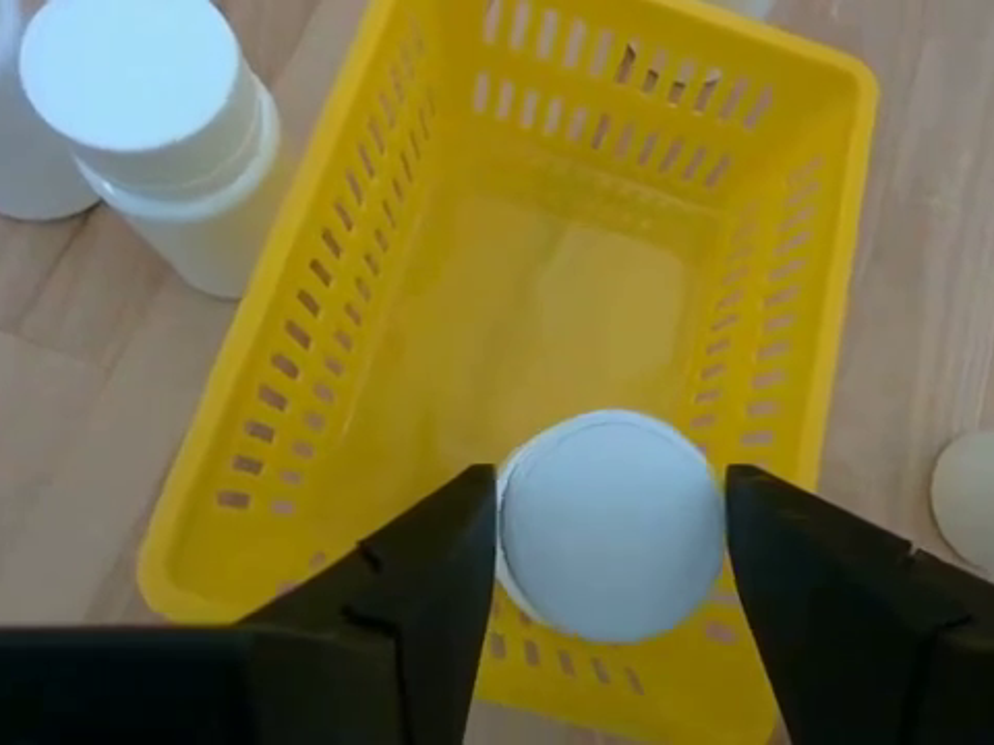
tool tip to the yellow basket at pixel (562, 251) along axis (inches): 4
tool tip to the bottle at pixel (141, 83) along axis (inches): 1
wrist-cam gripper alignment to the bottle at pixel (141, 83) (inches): left 3 and up 2
